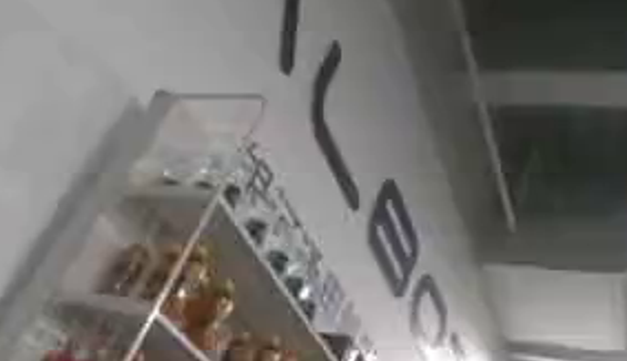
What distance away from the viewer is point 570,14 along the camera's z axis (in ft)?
13.593

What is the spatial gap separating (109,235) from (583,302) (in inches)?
163.12

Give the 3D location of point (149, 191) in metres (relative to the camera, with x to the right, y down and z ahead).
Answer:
(-0.399, 0.034, 1.912)

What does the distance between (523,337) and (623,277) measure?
4.533 feet

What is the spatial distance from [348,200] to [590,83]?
158.4 centimetres

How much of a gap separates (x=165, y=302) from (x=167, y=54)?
0.780 metres

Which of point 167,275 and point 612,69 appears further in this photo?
point 612,69

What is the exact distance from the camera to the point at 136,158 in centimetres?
199.5

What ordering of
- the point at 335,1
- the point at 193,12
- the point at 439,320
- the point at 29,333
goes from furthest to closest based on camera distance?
the point at 439,320, the point at 335,1, the point at 193,12, the point at 29,333

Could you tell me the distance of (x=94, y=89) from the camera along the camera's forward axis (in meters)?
1.987

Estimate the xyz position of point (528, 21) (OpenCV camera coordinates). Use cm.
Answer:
(124.8, -91.8, 425.2)

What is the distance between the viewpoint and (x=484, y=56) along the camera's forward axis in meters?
4.235

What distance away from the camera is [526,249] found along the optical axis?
5.224 metres

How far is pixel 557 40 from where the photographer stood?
4068 millimetres

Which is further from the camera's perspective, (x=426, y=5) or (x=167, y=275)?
(x=426, y=5)

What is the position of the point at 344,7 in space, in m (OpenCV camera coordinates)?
(0.144, -0.720, 3.230)

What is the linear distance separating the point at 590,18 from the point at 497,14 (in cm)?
56.6

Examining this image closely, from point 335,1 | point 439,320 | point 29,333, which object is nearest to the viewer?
point 29,333

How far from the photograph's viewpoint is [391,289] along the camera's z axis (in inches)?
152.97

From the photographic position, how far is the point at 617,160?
5.156 m

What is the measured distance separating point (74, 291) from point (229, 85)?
924 millimetres

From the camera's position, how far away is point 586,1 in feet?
13.615

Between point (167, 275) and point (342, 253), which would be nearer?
point (167, 275)
